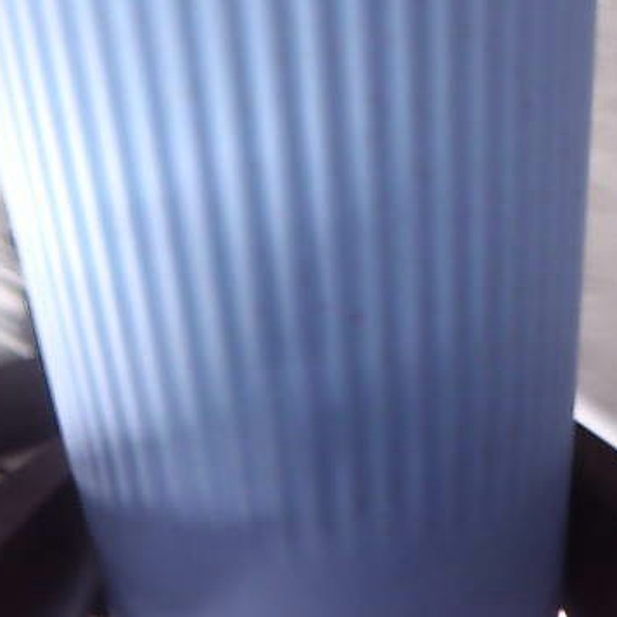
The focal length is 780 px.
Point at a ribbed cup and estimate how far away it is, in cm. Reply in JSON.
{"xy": [292, 246], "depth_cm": 6.8}
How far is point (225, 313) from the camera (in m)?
0.070
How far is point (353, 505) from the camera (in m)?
0.076
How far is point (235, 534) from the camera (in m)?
0.078
